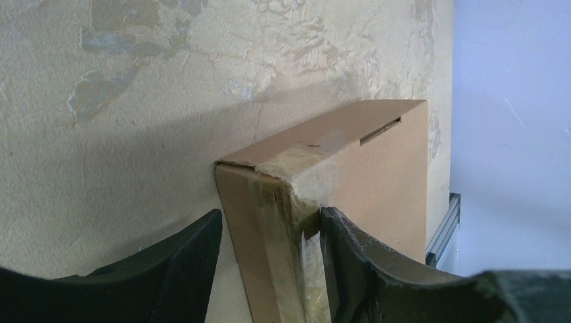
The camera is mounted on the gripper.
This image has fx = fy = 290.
<question>Right or left: which way to slide the gripper toward the box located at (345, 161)?</question>
<answer>Right, judging by the image.</answer>
<question>remaining fingertip advance to the box?</question>
<answer>The box: 0.025 meters.</answer>
